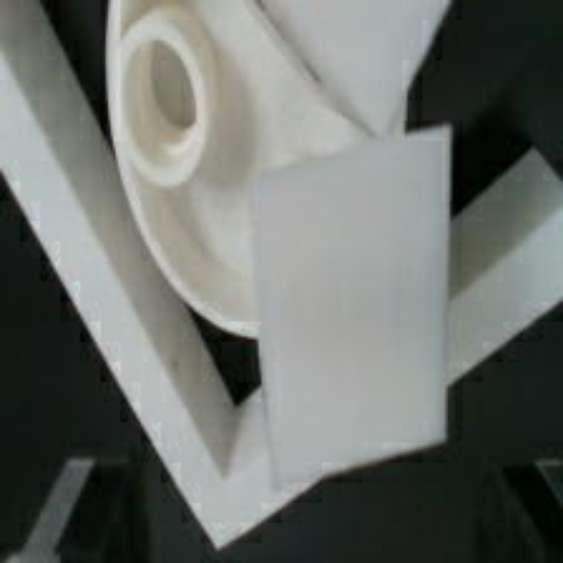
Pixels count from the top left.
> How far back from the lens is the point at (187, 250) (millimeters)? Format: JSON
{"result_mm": 163}
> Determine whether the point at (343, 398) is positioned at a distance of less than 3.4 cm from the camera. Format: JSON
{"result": false}
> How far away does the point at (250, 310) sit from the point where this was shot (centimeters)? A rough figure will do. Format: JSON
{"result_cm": 16}
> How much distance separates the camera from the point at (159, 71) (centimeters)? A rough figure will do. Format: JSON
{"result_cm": 16}
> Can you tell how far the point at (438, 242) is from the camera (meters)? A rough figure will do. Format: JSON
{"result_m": 0.07}
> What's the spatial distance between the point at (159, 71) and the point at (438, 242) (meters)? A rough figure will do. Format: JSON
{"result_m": 0.12}
